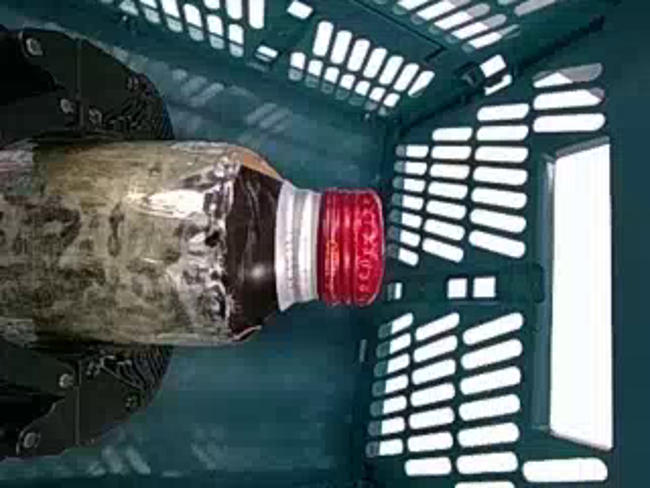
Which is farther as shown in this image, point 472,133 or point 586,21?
point 472,133

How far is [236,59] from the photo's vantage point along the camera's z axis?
306 mm

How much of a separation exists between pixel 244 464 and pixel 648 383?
236mm

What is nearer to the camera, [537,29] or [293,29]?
[537,29]

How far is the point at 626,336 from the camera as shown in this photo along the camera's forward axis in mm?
178

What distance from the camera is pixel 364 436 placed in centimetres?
32.3

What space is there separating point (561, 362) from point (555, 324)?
1.9 cm

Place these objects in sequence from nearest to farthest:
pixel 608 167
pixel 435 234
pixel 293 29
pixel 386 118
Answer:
pixel 608 167 → pixel 293 29 → pixel 435 234 → pixel 386 118

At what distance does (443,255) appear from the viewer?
0.289 m

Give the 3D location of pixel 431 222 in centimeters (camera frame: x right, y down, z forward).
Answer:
(7.4, -1.5, 30.5)

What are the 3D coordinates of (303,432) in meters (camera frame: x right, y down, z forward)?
(-0.015, 0.134, 0.314)

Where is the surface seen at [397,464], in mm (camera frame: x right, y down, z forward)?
(47, 145, 288)

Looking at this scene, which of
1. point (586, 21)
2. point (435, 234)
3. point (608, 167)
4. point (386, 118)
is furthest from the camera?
point (386, 118)

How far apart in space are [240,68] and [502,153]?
0.622 feet

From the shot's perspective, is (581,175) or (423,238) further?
(423,238)

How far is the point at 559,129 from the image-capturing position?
232mm

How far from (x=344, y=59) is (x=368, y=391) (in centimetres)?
23.8

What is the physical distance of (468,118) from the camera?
11.64 inches

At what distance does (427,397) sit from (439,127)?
0.188 meters

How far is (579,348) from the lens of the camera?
7.91 inches

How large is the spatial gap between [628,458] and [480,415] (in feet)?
0.258

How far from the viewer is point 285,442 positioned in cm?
30.7

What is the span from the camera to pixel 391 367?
31.3cm
